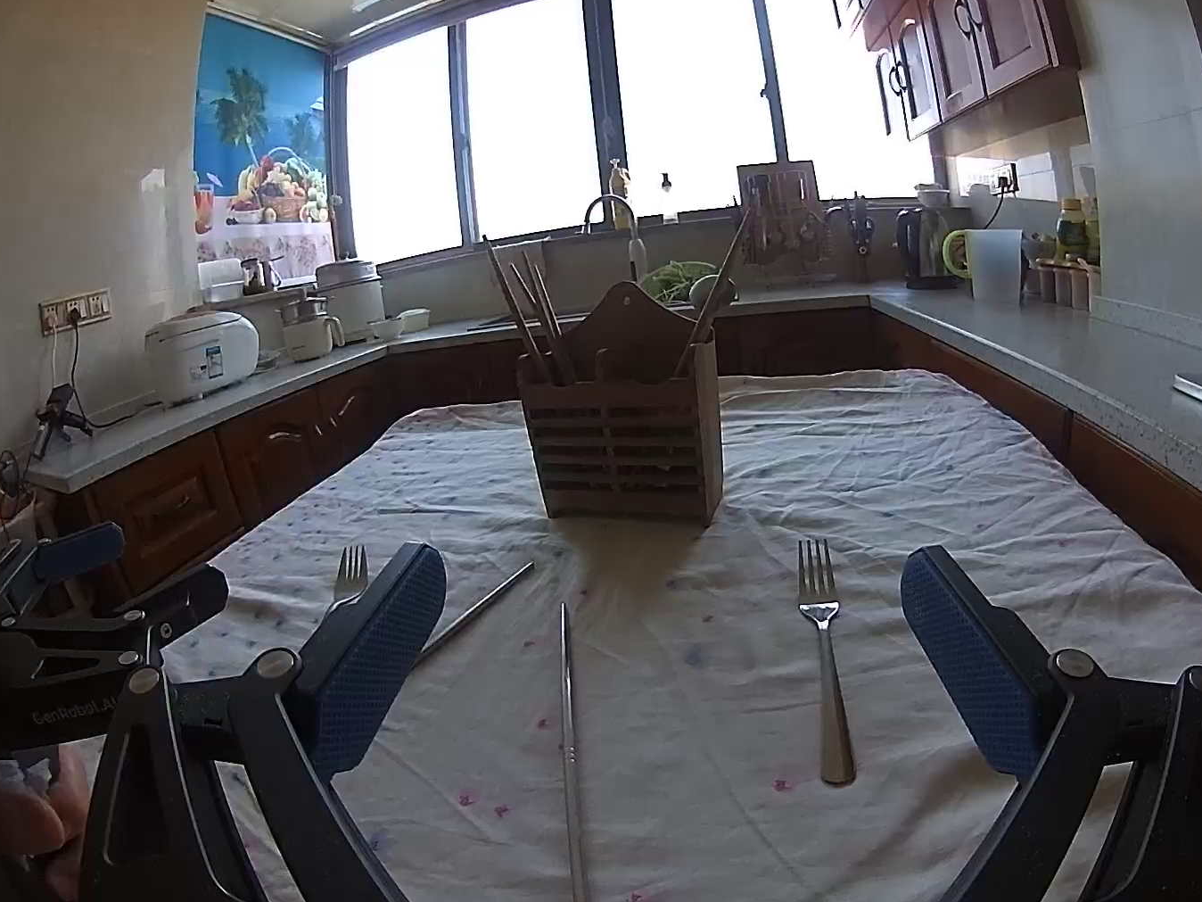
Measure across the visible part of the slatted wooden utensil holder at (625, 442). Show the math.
Actual span ≈ 18.7 cm
Opposite edges: (611, 288), (627, 514)
Apparent span = √((627 − 611)² + (514 − 288)²) = 227 px
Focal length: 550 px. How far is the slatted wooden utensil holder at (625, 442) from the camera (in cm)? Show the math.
Distance = focal length × actual span ÷ apparent span = 550 × 18.7 ÷ 227 = 45.3 cm
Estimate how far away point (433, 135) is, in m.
2.096
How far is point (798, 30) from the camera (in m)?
1.841
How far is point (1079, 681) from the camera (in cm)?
5.6
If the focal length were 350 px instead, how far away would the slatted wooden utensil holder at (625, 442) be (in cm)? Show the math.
Distance = focal length × actual span ÷ apparent span = 350 × 18.7 ÷ 227 = 28.8 cm
